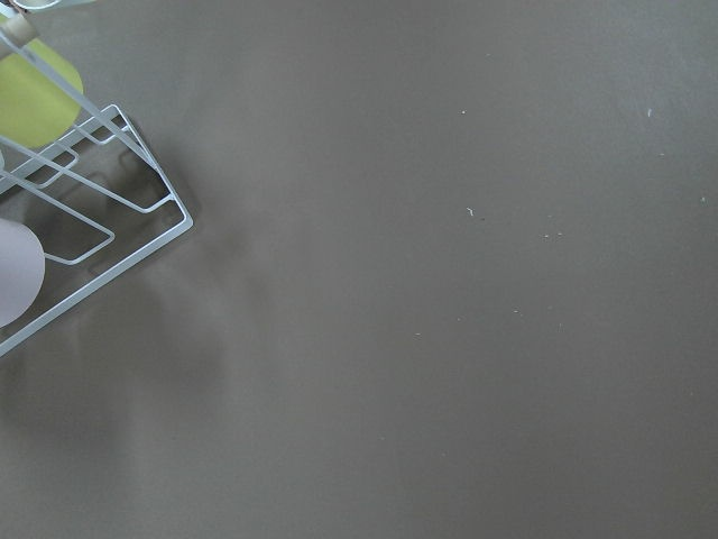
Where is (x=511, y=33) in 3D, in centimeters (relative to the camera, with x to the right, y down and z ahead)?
(12.9, -20.4, 44.4)

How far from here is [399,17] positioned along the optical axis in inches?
18.01

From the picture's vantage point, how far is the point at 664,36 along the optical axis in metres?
0.431

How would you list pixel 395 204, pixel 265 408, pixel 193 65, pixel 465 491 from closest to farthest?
pixel 465 491, pixel 265 408, pixel 395 204, pixel 193 65

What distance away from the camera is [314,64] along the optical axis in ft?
1.491

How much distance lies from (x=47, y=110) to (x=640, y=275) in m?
0.437

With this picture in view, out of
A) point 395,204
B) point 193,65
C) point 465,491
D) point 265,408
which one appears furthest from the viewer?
point 193,65

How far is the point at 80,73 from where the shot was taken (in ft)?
1.557

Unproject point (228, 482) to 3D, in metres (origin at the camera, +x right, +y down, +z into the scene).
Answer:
(-0.096, 0.153, 0.382)

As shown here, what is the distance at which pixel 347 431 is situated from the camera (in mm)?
383

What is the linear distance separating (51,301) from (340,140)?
27.1 cm

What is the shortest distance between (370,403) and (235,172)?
21.9 cm

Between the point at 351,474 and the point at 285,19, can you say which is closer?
the point at 351,474

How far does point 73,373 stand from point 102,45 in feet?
0.973

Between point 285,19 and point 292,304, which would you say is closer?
point 292,304

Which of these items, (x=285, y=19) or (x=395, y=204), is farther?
(x=285, y=19)

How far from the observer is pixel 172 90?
1.514 ft

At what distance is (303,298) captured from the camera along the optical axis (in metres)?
0.408

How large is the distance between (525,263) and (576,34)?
0.673 ft

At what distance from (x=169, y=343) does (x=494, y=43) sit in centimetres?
36.5

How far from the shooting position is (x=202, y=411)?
395 millimetres

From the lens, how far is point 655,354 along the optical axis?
376 millimetres

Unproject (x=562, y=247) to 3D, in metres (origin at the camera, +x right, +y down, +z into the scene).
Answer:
(0.155, -0.019, 0.399)
